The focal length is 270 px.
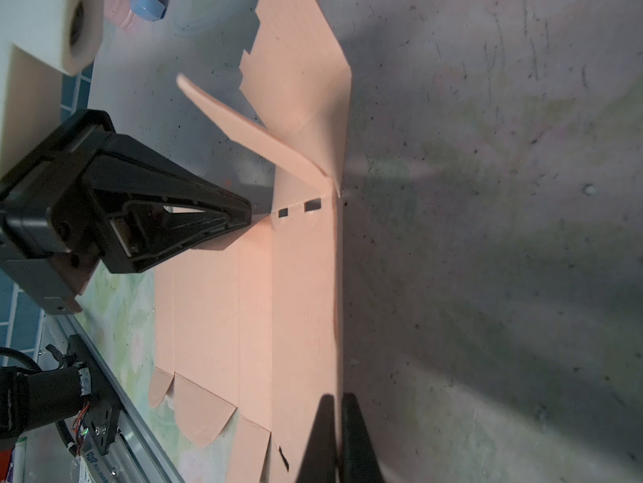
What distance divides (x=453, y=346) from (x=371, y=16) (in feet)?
0.626

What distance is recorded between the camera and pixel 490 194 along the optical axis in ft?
0.418

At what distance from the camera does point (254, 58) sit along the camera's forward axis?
0.474 feet

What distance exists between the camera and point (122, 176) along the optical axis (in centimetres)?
14.4

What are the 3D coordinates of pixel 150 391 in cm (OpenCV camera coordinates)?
(-18.9, 15.6, 30.6)

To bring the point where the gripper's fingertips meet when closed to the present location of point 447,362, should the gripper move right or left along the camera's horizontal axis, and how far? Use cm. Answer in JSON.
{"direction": "right", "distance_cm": 5.9}

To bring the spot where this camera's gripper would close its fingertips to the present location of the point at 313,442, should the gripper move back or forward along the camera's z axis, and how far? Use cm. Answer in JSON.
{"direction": "back", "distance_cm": 2.2}

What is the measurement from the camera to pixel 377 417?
0.491ft

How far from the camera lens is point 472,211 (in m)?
0.131

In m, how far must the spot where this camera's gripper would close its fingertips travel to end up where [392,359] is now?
0.067

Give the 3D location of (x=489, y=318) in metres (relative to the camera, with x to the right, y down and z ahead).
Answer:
(0.079, 0.034, 0.122)

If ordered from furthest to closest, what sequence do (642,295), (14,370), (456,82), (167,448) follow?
(14,370) > (167,448) > (456,82) > (642,295)

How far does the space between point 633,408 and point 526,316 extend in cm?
4.3

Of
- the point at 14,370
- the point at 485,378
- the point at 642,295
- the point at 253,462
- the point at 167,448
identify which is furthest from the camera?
the point at 14,370

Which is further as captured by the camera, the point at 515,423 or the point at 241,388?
the point at 241,388

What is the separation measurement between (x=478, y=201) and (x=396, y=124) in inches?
2.51

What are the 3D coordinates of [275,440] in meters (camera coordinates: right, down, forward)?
(-0.029, 0.116, 0.167)

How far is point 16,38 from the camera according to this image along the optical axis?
0.342 ft

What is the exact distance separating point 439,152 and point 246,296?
15.6 cm

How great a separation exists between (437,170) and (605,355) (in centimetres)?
10.1

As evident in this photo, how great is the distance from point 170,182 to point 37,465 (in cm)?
76.5

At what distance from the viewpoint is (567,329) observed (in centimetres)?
10.6

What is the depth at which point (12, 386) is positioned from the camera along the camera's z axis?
0.338 m

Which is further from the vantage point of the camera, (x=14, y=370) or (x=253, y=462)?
(x=14, y=370)

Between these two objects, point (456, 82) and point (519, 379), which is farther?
point (456, 82)

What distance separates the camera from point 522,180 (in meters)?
0.120

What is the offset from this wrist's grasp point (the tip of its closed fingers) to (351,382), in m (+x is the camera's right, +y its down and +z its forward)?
(0.015, 0.026, 0.070)
